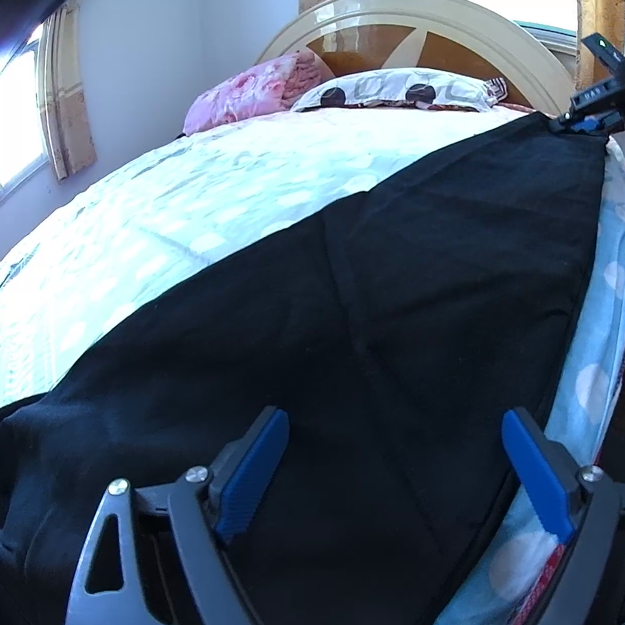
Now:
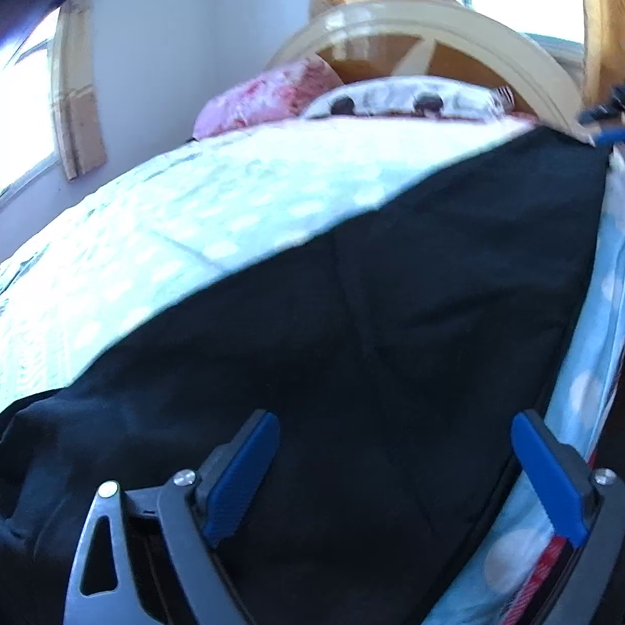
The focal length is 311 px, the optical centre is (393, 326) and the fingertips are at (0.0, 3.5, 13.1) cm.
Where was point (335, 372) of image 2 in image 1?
[325, 367]
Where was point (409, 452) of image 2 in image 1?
[405, 455]
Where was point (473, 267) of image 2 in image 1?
[471, 253]
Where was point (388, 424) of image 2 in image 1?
[382, 424]
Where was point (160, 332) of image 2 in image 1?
[144, 331]
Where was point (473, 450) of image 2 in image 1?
[474, 451]
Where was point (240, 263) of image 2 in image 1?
[227, 255]
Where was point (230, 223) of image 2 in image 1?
[217, 215]
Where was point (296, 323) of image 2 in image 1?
[282, 317]
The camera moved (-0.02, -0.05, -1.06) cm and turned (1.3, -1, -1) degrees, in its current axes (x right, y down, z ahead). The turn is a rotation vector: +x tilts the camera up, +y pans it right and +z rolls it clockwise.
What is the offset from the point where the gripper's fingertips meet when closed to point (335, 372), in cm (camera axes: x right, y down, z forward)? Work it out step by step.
In image 1: (325, 367)
Lens distortion: small
With the camera's turn undone = (325, 367) rotated by (-1.3, 1, 1) degrees = (330, 373)
Parallax in x = 330 − 335 = -5 px, too small to triangulate
Depth ≈ 13.2 cm
Right of the camera = (x − centre x) × depth ÷ focal length = (335 − 393) × 13.2 ÷ 311 = -2.5 cm
Down from the camera = (y − centre y) × depth ÷ focal length = (372 − 326) × 13.2 ÷ 311 = 2.0 cm
From the fingertips = (right, down, depth) − fingertips = (-2.5, 2.0, 13.2) − (0.0, 3.5, 13.1) = (-2.5, -1.5, 0.1) cm
Would the fingertips close on that exact spot? maybe
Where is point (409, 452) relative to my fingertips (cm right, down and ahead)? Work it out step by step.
In image 1: (405, 455)
Lens distortion: small
With the camera's turn undone = (405, 455) rotated by (-1.3, 1, 1) degrees = (408, 464)
Parallax in y = 464 − 452 = 12 px
Pixels from centre = 464 − 326 = 138 px
Depth = (focal length × move down − pixels from centre × move ahead) ÷ parallax = (311 × (-0.05) − 138 × (-1.06)) ÷ 12 = (-15.55 − (-146.28)) ÷ 12 = 130.73 ÷ 12 = 10.9 cm
Right of the camera ≈ 0.6 cm
Down from the camera ≈ 4.6 cm
From the fingertips = (right, down, depth) − fingertips = (0.6, 4.6, 10.9) − (0.0, 3.5, 13.1) = (0.6, 1.1, -2.2) cm
Would the fingertips close on that exact spot? yes
